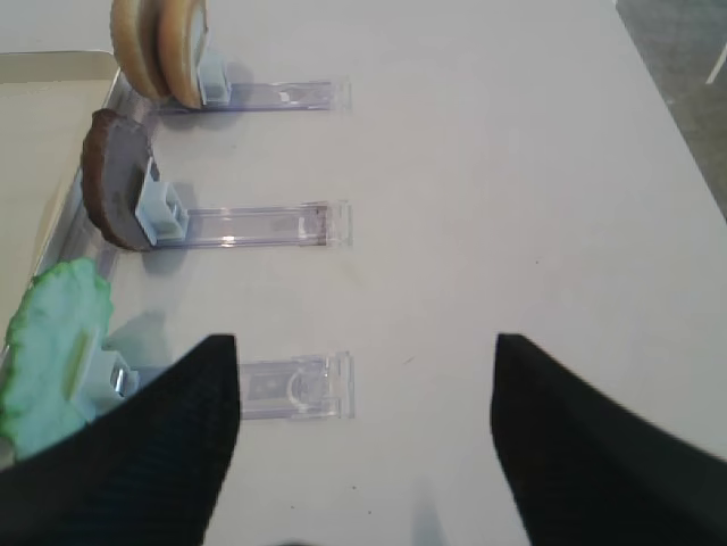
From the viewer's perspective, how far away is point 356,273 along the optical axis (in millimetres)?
360

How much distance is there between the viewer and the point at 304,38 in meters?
0.518

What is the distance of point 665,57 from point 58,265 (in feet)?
6.727

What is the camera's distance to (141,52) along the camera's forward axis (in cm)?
37.0

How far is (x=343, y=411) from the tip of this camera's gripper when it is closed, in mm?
193

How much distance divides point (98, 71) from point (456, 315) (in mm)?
356

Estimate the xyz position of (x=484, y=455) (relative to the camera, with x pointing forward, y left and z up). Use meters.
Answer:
(0.295, -0.062, -0.105)

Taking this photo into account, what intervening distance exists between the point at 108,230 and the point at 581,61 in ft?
1.391

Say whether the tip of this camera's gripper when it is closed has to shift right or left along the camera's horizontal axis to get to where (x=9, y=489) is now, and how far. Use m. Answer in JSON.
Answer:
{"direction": "left", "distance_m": 0.039}

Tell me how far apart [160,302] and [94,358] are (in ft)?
0.248

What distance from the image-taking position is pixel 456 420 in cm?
30.4

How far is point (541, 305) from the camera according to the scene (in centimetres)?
35.0

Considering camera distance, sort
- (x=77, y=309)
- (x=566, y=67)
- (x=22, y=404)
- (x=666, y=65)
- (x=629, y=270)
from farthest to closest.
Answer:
(x=666, y=65) → (x=566, y=67) → (x=629, y=270) → (x=77, y=309) → (x=22, y=404)

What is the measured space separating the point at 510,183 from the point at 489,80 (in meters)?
0.125

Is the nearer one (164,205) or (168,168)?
(164,205)

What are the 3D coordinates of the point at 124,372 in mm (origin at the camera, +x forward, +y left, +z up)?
(294, 128, -61)

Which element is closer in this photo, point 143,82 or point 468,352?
point 468,352

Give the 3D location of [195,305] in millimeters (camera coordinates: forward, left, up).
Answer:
(344, 106, -31)

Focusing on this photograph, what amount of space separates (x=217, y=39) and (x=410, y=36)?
0.590 ft

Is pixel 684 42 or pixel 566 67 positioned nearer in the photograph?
pixel 566 67

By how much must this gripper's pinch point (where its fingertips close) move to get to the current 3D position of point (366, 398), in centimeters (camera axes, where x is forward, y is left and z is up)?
(18.7, 0.0, -5.5)

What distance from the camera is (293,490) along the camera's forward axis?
283 millimetres

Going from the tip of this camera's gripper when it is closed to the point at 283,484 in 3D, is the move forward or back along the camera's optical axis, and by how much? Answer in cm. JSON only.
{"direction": "forward", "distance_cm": 16.2}

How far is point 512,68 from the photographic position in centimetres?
50.0

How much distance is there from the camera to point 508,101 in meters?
0.472

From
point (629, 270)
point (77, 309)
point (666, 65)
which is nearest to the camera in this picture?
point (77, 309)

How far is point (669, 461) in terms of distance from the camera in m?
0.072
